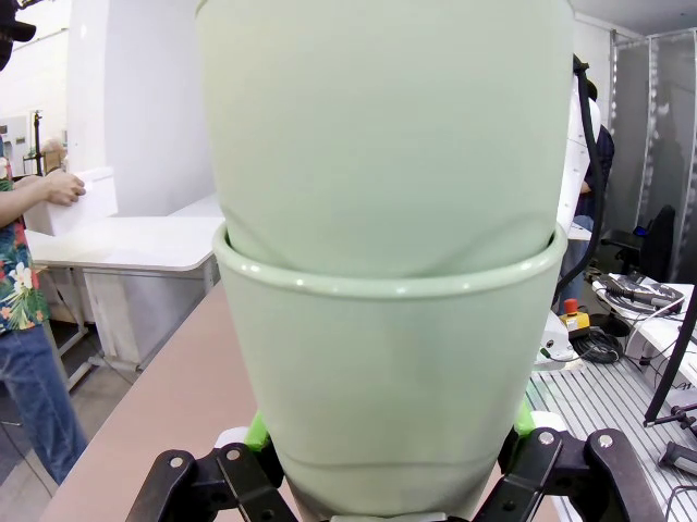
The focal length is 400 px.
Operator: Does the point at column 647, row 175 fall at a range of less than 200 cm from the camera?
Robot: No
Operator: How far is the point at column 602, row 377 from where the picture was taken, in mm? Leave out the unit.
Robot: 813
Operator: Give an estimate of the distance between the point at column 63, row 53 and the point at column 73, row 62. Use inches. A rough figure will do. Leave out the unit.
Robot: 5
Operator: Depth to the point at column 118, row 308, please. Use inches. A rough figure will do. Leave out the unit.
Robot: 73
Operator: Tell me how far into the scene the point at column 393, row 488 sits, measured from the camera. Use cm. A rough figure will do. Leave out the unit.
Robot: 9
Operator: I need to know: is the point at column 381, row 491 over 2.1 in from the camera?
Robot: Yes
